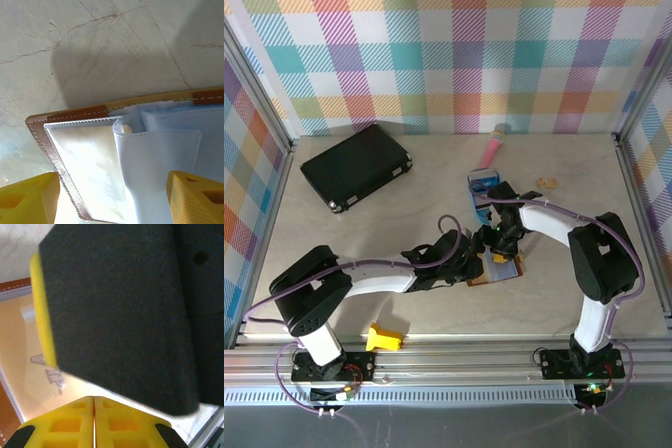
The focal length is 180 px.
Input: how far is the yellow credit card at (6, 345) away from the gripper tips
No need to be exact.
Output: roughly 0.06 metres
